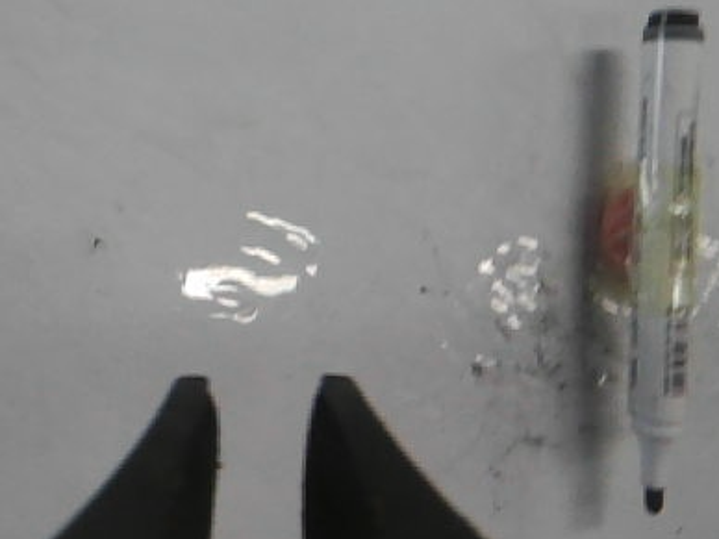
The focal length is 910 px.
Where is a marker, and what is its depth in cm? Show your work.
Pixel: (671, 37)
Edge pixels: (653, 514), (674, 10)
Apparent size = √((674 - 653)² + (514 - 10)²) = 504 px
True size ≈ 14.2 cm
Distance from the camera = focal length × true size / apparent size = 910 × 14.2 / 504 = 25.6 cm
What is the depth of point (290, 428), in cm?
23.1
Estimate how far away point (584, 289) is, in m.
0.262
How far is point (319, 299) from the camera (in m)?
0.233
